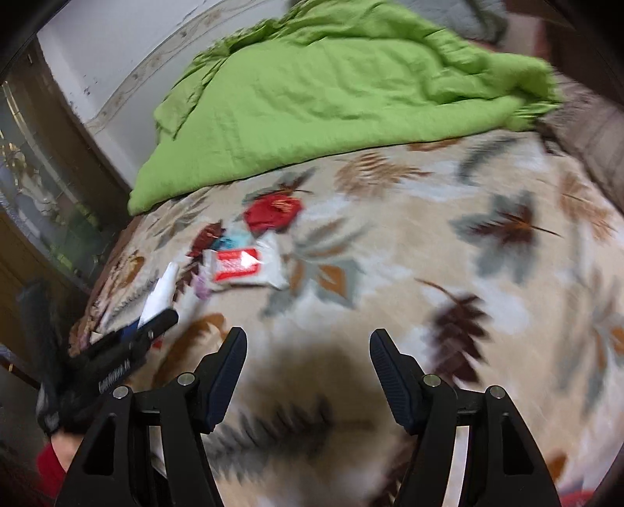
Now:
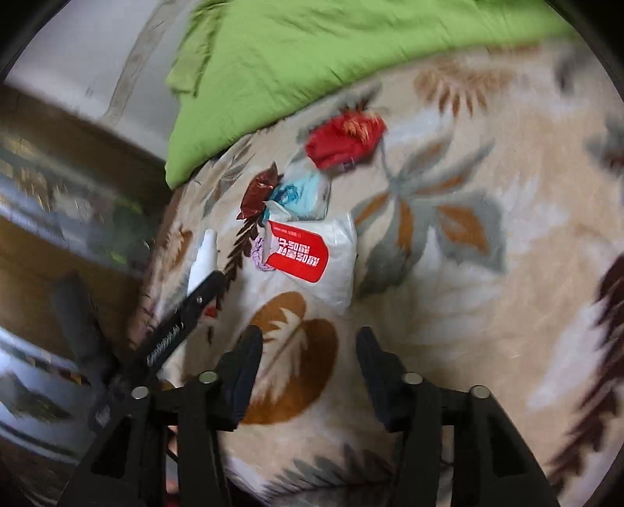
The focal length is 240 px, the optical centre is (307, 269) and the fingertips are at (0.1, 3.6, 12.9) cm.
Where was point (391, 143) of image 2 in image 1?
[304, 220]
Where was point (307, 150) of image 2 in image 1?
[245, 216]
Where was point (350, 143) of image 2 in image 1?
[274, 217]
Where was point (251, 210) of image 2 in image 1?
[198, 251]
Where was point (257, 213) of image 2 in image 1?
[201, 255]
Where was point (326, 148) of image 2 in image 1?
[257, 218]
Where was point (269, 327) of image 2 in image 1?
[197, 335]
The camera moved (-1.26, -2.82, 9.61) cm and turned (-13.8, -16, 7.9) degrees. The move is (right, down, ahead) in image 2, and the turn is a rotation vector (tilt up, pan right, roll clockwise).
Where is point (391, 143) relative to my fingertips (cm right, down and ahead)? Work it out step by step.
In image 1: (304, 220)
Lens distortion: too large to triangulate
Depth ≈ 20.0 cm
Right of the camera ≈ 8.1 cm
Down from the camera ≈ -12.2 cm
Offset = (right, down, depth) - fingertips = (8.1, -12.2, 20.0) - (0.1, 3.6, 12.9) = (8.0, -15.8, 7.1) cm
Between the fingers? no
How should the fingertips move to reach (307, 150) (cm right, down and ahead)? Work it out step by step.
In image 1: (245, 216)
Lens distortion: small
With the camera's turn undone = (245, 216) rotated by (13.8, 16, -7.9) degrees = (300, 159)
Shift in y = 159 - 150 = 9 px, too small to triangulate
Depth ≈ 21.1 cm
Right of the camera ≈ 0.0 cm
Down from the camera ≈ -11.4 cm
Offset = (right, down, depth) - fingertips = (0.0, -11.4, 21.1) - (0.1, 3.6, 12.9) = (-0.1, -15.0, 8.2) cm
Between the fingers? no
